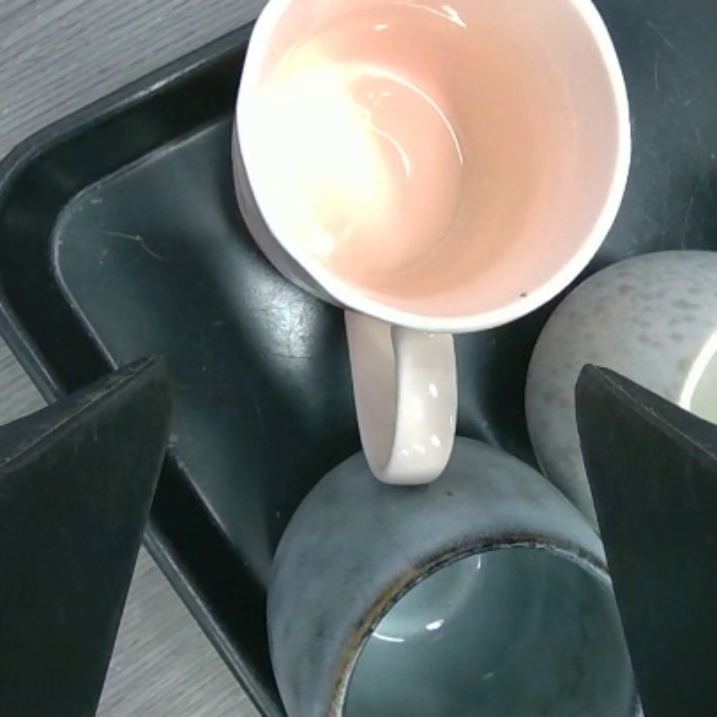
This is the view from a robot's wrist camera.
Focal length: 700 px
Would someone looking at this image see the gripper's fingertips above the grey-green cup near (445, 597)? Yes.
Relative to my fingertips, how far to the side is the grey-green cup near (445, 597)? 2.4cm right.
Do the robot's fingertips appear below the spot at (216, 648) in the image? No.
